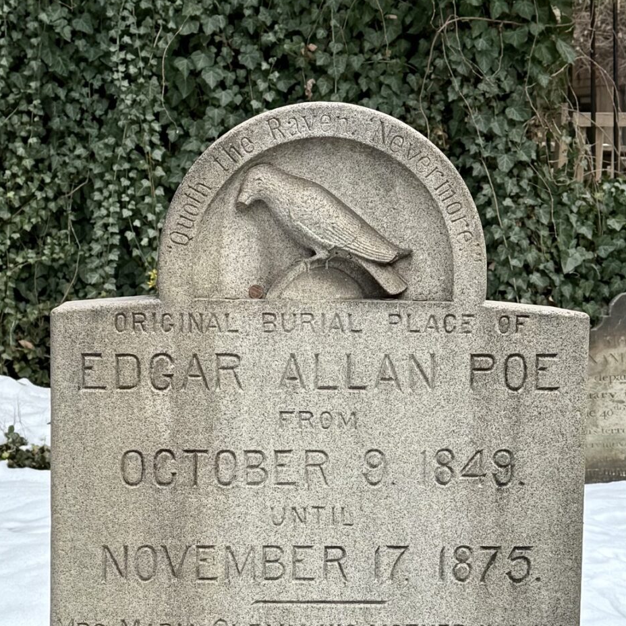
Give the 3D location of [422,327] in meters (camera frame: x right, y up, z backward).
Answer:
(0.23, -0.03, -2.92)

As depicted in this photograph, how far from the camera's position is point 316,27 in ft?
31.8

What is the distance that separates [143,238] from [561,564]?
7062 millimetres

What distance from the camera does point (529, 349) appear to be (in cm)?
293

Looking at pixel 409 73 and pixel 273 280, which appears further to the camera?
pixel 409 73

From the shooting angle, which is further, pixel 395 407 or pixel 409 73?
pixel 409 73

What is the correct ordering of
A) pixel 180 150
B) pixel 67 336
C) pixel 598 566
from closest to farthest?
pixel 67 336
pixel 598 566
pixel 180 150

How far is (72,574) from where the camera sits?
9.41 ft

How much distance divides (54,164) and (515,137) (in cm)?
314

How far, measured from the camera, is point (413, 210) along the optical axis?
117 inches

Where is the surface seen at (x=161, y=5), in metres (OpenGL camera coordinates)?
(-1.00, 2.02, -9.51)

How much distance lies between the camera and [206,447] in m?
2.88

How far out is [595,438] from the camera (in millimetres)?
8453

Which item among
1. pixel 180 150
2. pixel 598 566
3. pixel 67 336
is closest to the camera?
pixel 67 336

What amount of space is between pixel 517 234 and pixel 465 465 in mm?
6870

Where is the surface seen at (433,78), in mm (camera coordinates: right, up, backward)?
(816, 1580, -9729)

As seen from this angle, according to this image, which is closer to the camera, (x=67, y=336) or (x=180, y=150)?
(x=67, y=336)

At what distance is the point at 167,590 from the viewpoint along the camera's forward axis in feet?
9.44

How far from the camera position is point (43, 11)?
9453 millimetres

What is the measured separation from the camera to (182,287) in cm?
292

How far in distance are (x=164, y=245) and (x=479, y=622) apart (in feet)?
3.35

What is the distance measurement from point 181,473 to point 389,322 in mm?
531

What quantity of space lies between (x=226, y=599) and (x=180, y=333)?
0.56m
